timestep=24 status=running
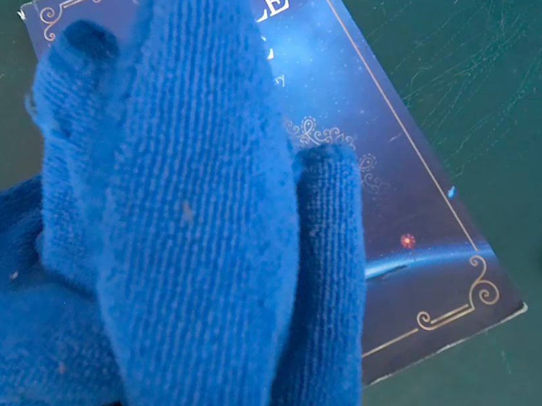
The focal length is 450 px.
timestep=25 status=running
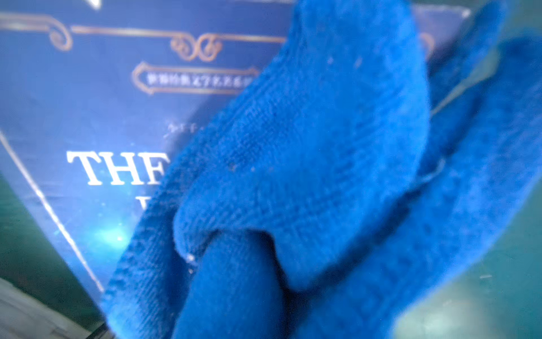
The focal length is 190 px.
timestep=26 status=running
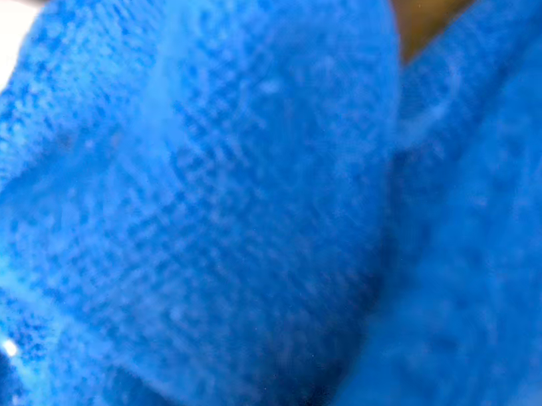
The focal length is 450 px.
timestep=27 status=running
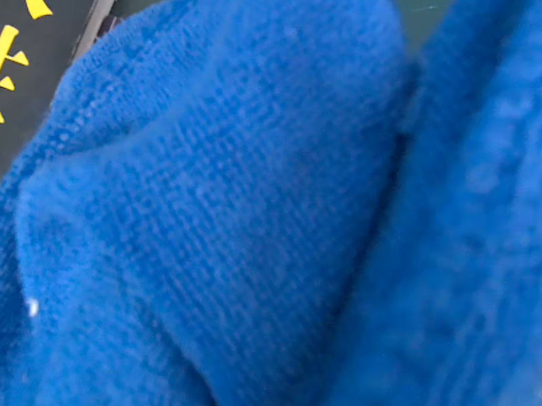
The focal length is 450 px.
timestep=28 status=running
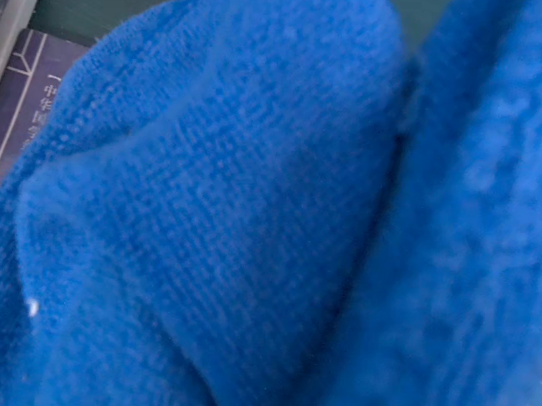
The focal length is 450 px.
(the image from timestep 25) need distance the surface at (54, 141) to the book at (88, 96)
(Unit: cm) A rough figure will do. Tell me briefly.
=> Close to 2 centimetres.
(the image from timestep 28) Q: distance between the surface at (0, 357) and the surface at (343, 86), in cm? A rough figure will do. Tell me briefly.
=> About 7 centimetres, straight-line.
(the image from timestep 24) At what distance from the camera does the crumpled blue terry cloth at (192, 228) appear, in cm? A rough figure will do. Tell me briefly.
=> The crumpled blue terry cloth at (192, 228) sits about 7 centimetres away.
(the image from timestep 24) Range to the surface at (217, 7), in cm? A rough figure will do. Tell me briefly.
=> Somewhere near 8 centimetres.
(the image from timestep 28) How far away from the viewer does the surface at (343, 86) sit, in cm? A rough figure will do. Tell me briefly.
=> It's about 7 centimetres away.
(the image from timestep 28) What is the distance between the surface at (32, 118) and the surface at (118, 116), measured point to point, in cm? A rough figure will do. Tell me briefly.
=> Best guess: 11 centimetres.
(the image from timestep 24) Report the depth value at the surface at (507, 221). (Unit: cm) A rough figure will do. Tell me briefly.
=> It's 24 centimetres away.
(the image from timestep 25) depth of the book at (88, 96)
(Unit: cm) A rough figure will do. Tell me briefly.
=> Its depth is about 6 centimetres.
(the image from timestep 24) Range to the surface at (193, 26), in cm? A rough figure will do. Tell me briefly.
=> I'd estimate 8 centimetres.
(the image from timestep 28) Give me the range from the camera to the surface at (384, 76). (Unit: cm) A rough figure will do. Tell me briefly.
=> Maybe 7 centimetres.
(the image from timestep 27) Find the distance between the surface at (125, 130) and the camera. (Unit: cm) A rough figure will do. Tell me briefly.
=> 7 centimetres from the camera.
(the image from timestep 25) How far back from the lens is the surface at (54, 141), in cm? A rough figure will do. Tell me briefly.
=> Roughly 7 centimetres.
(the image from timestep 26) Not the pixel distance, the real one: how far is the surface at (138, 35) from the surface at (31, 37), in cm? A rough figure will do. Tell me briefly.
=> About 2 centimetres apart.
